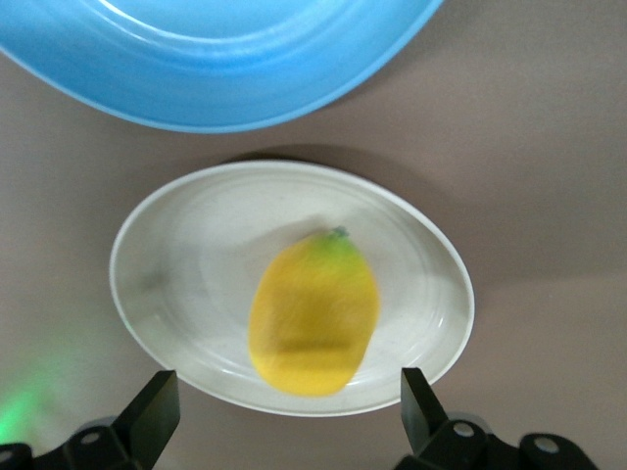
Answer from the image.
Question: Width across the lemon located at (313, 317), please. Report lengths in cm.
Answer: 6.0 centimeters

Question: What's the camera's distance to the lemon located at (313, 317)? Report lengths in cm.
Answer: 17.2 centimeters

